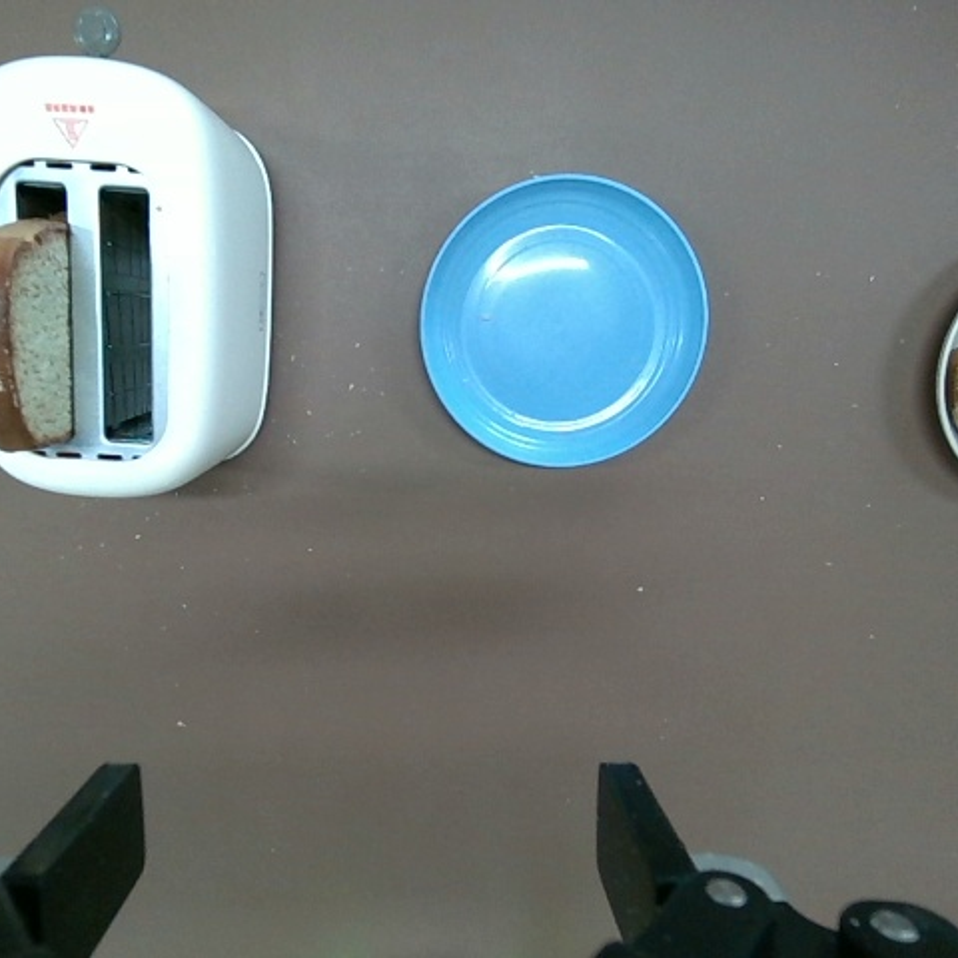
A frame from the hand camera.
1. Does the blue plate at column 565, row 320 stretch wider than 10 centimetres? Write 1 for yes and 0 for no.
1
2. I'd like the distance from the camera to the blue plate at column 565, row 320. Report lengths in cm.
That's 54.6 centimetres.
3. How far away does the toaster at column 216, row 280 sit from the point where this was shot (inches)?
Roughly 15.9 inches from the viewpoint.
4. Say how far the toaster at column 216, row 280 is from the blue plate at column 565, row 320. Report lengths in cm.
My estimate is 25.3 centimetres.
